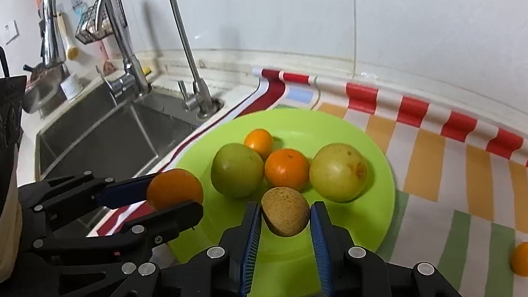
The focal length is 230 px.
- how wide would u say the brown kiwi-like fruit is
- Roughly 1.0 inches.
- From the camera, how far is the lime-green plate?
- Depth: 6.7 inches.
- Give me the range from the camera to the big orange.
- It's roughly 5.4 inches from the lens.
- How far is the brown kiwi-like fruit at (286,211) to the lime-green plate at (373,218)?
- Estimated: 3.6 inches.
- How far from the camera would you say the brown kiwi-like fruit is?
- It's 4.6 inches away.
